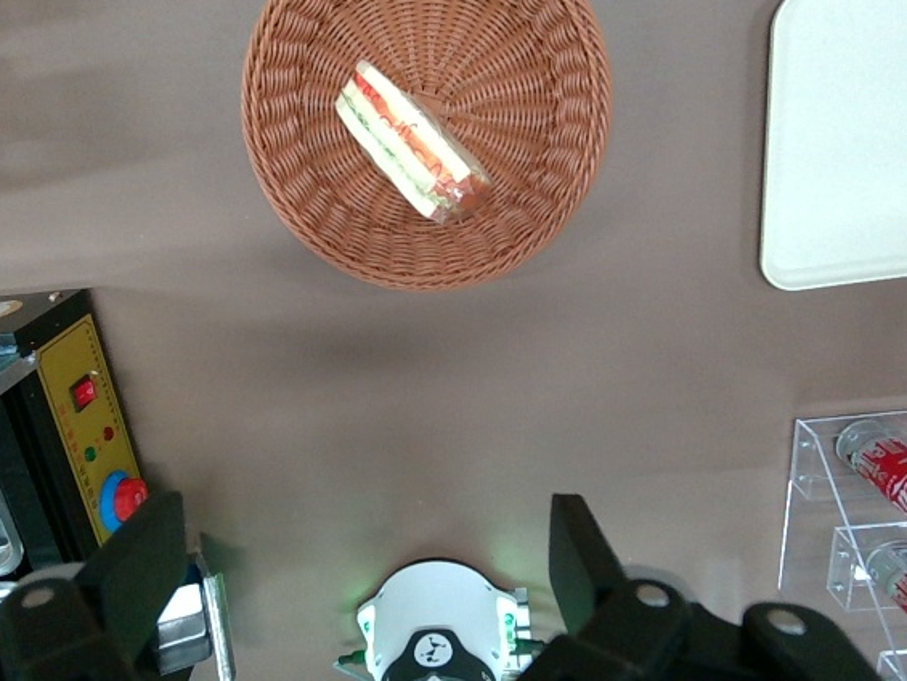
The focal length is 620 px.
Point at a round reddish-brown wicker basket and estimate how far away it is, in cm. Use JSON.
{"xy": [302, 151], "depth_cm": 54.3}
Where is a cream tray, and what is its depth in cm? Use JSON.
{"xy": [848, 135], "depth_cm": 54.3}
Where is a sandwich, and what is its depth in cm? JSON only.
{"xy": [411, 143], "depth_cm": 45.8}
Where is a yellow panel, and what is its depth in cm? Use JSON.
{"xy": [85, 424], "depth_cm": 57.8}
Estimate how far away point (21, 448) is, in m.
0.515
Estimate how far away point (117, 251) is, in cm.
59.6
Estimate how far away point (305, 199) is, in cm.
53.8
